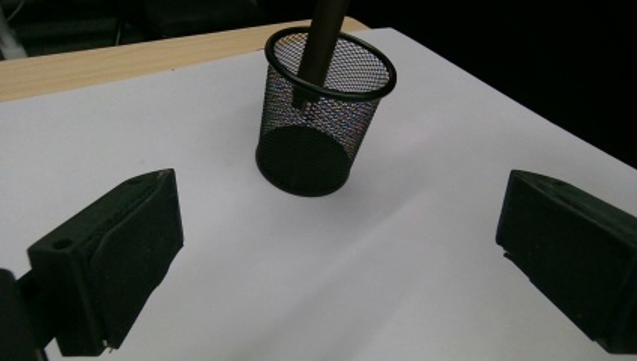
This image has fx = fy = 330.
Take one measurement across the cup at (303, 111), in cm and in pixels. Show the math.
Real size: about 7.7 cm
Edges: (263, 108), (372, 117)
Size in pixels = sqrt((372 - 263)^2 + (117 - 108)^2) = 109 px
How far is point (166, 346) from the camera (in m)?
0.171
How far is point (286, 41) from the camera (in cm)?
23.4
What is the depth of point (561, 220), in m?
0.074
